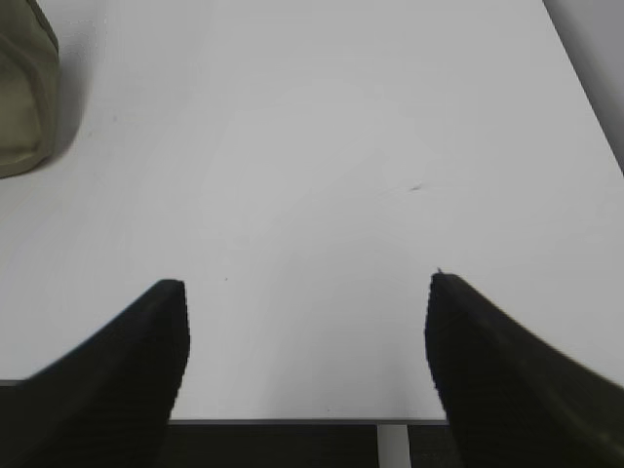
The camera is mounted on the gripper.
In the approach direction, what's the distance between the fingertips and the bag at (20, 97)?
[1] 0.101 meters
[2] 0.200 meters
2
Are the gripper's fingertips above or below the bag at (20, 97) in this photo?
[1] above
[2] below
2
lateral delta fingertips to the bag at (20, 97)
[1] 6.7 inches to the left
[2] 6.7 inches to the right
1
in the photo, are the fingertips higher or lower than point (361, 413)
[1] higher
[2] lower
1
